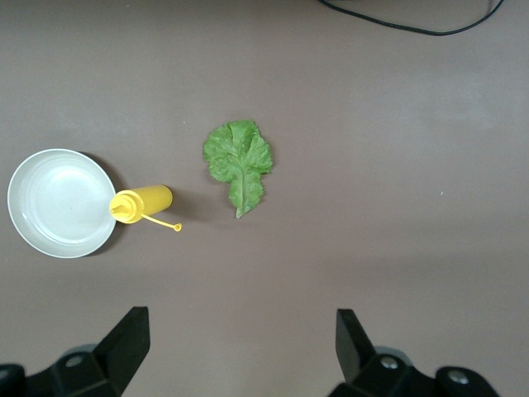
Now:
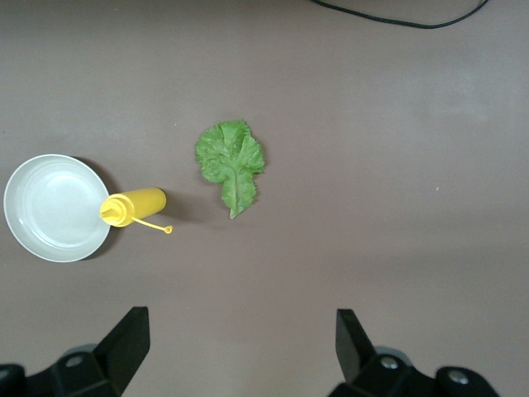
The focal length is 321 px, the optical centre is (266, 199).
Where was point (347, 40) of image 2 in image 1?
[357, 44]
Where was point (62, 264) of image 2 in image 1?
[65, 260]
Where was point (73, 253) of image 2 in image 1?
[76, 249]
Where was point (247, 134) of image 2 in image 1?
[256, 134]
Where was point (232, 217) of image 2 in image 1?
[238, 216]
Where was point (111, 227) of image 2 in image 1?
[117, 224]
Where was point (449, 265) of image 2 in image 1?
[450, 269]
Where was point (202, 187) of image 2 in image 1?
[209, 186]
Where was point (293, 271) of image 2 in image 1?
[298, 272]
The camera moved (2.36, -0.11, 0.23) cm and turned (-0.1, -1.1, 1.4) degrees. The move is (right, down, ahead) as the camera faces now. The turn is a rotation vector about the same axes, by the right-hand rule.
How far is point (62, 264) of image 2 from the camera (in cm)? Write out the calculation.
In image 1: (65, 260)
Lens distortion: small
Corrected for the turn = (65, 260) rotated by (0.1, 1.1, -1.4) degrees = (75, 263)
Shift in x = 75 - 62 = 13 px
Pixels from centre = 75 - 266 = -191 px
Depth = (focal length · move right - pixels from centre · move ahead) / shift = (321 · 2.36 - (-191) · 0.23) / 13 = (757.56 - (-43.93)) / 13 = 801.49 / 13 = 61.7 cm
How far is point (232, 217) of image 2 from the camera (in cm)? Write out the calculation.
In image 1: (238, 216)
Lens distortion: small
Corrected for the turn = (238, 216) rotated by (0.1, 1.1, -1.4) degrees = (245, 216)
Shift in x = 245 - 232 = 13 px
Pixels from centre = 245 - 266 = -21 px
Depth = (focal length · move right - pixels from centre · move ahead) / shift = (321 · 2.36 - (-21) · 0.23) / 13 = (757.56 - (-4.83)) / 13 = 762.39 / 13 = 58.6 cm
